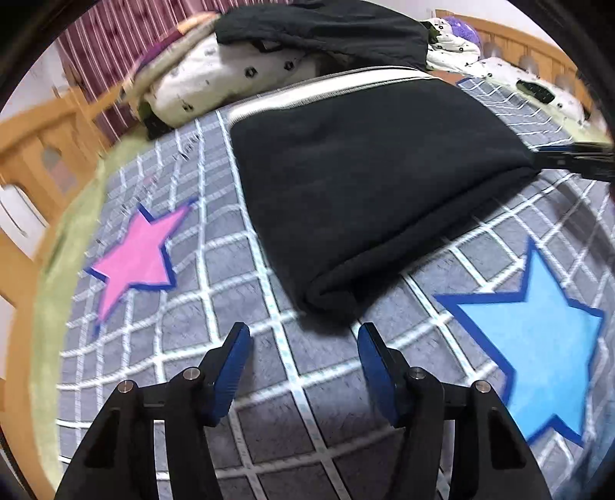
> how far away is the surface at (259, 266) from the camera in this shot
161 mm
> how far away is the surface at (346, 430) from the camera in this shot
92 mm
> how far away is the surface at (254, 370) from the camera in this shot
120 mm
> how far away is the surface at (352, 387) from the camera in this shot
104 mm
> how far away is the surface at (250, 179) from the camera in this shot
186 mm
